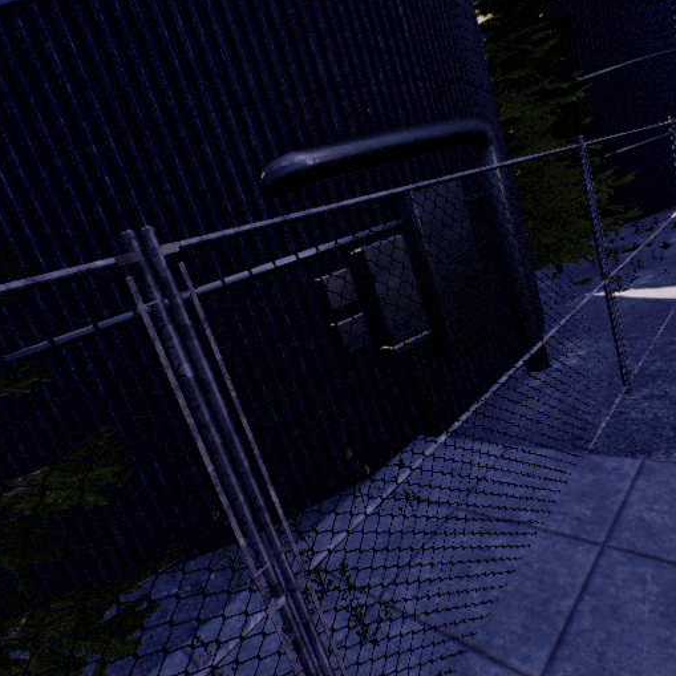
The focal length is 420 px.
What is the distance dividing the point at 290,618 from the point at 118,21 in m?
5.38

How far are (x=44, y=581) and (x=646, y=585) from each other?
5991mm

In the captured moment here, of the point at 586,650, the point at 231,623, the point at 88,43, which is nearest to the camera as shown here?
the point at 586,650

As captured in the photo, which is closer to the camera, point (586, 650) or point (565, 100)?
point (586, 650)

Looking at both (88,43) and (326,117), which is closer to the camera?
(88,43)

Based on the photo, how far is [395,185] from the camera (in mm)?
5772

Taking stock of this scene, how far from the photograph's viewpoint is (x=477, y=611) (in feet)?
9.98

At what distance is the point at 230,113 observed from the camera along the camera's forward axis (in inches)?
183

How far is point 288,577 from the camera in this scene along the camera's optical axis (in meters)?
1.88

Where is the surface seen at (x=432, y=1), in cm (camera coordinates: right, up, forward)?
(134, 493, 664)

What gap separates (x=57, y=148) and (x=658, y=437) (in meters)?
6.79

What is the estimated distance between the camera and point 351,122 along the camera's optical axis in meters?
5.38

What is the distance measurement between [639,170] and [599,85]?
12.5ft

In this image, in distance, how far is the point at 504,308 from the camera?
738 centimetres

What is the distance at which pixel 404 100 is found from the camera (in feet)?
19.6

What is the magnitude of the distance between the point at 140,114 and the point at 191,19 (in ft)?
3.76

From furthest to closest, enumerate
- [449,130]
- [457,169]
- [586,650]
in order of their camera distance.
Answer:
1. [457,169]
2. [449,130]
3. [586,650]

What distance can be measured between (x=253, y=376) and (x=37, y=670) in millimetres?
3284

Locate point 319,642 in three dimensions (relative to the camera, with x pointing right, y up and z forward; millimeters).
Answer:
(-96, -1452, 1957)

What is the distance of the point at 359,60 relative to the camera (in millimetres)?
5491

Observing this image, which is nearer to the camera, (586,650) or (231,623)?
(586,650)

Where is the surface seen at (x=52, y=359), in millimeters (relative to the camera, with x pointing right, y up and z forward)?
(-3073, -232, 4313)

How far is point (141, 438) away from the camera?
4.61 meters
